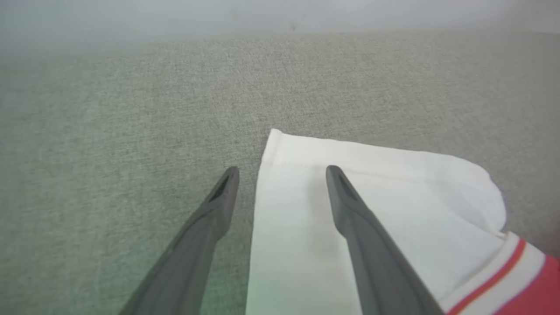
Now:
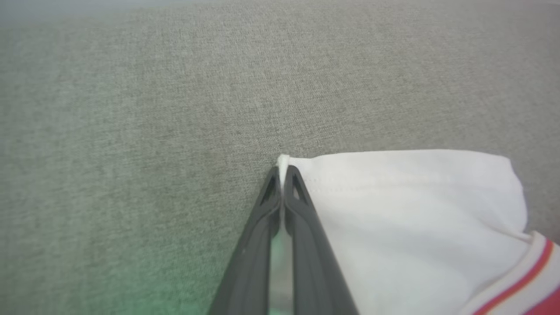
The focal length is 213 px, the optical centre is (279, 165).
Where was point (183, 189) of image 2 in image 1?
[188, 191]
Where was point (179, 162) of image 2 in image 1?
[185, 168]
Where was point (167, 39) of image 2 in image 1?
[179, 68]
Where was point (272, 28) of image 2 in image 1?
[268, 59]
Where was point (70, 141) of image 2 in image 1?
[94, 149]
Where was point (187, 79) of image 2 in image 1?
[195, 100]
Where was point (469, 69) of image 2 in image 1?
[445, 90]
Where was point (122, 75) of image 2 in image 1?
[140, 97]
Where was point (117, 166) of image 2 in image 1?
[133, 170]
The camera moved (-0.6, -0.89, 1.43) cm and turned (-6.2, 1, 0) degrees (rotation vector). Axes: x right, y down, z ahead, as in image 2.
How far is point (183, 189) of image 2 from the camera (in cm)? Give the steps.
Match in image 1: (188, 191)
Lens distortion: small
Without the rotation = (188, 191) rotated by (6.2, -1, 0) degrees = (184, 168)
Parallax in y = 168 - 189 = -21 px
Pixels from centre = 168 - 165 = 3 px
Depth = (focal length · move down - pixels from centre · move ahead) / parallax = (213 · (-0.89) - 3 · 1.43) / (-21) = (-189.57 - 4.29) / (-21) = -193.86 / (-21) = 9.2 cm
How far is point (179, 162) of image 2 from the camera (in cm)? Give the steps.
Match in image 1: (185, 168)
Lens distortion: small
Without the rotation = (185, 168) rotated by (6.2, -1, 0) degrees = (180, 145)
Parallax in y = 145 - 162 = -17 px
Pixels from centre = 145 - 165 = -20 px
Depth = (focal length · move down - pixels from centre · move ahead) / parallax = (213 · (-0.89) - (-20) · 1.43) / (-17) = (-189.57 - (-28.6)) / (-17) = -160.97 / (-17) = 9.5 cm
